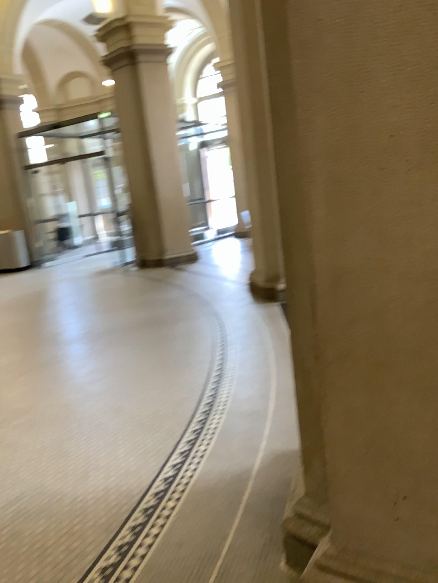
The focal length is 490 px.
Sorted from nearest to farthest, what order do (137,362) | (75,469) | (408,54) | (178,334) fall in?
(408,54) < (75,469) < (137,362) < (178,334)

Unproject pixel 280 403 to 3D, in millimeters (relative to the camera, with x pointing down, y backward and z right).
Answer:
(745, -3207, 398)

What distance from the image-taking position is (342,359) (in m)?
1.38

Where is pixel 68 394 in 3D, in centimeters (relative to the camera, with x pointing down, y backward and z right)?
(82, -383, -119)

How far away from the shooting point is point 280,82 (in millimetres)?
1458

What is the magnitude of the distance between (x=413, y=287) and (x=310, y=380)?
0.48 metres

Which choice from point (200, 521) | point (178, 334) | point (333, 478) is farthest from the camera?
point (178, 334)

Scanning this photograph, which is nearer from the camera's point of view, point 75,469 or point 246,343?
point 75,469

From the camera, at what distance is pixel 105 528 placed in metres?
2.19

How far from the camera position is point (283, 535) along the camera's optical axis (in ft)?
6.13

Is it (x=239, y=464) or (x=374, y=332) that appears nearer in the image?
(x=374, y=332)

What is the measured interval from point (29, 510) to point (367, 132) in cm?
229

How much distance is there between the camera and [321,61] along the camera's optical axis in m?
1.22

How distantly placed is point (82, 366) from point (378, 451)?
3.47 meters

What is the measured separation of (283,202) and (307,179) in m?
0.31

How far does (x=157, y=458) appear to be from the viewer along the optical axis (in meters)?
2.74

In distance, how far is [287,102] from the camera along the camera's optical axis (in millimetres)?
1402

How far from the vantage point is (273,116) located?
1549 mm

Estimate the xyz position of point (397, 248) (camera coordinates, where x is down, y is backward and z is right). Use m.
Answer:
(-0.11, -1.23, 0.45)

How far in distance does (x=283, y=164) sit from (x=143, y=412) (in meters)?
2.31

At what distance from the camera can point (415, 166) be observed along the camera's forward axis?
1.17 m

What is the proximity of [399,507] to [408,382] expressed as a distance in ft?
1.28

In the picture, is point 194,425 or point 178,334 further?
point 178,334
